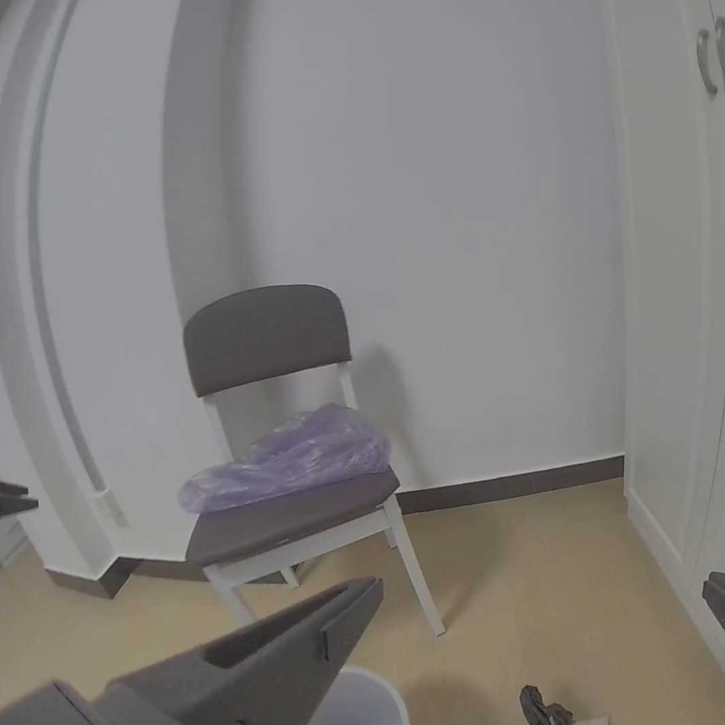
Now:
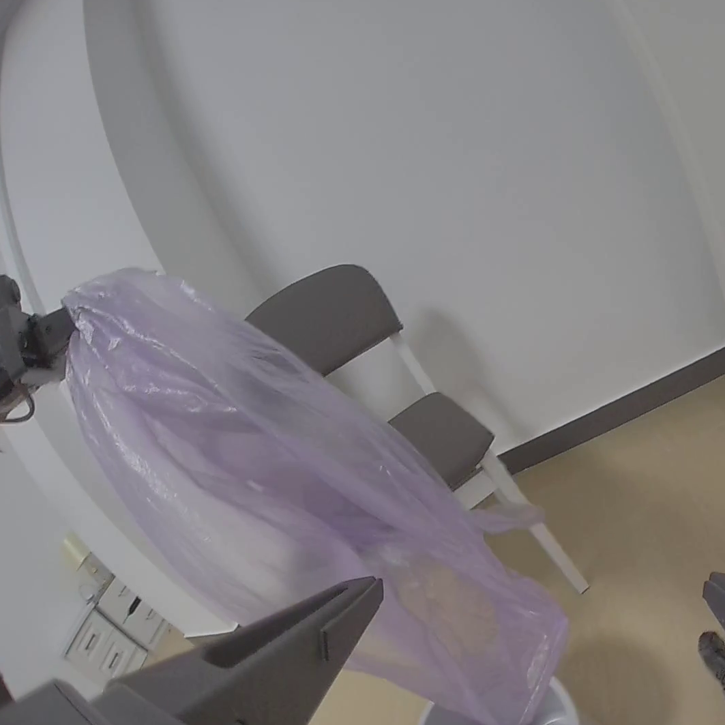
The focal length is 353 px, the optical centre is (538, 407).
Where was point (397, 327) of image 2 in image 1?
[347, 357]
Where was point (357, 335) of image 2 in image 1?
[309, 353]
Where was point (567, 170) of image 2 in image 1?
[534, 273]
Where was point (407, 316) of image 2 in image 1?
[357, 348]
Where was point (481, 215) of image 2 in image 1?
[450, 285]
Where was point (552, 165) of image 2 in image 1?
[523, 265]
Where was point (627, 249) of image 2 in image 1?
[561, 354]
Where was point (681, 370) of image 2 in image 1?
[577, 465]
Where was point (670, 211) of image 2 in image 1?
[607, 334]
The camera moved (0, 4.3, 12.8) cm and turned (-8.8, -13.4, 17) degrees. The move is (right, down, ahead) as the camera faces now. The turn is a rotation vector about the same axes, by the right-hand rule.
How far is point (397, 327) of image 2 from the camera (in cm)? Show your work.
Same point in image 1: (347, 357)
Lens distortion: too large to triangulate
Estimated depth ~ 73.7 cm
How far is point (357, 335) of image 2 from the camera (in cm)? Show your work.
Same point in image 1: (309, 353)
Lens distortion: too large to triangulate
Estimated depth ~ 69.8 cm
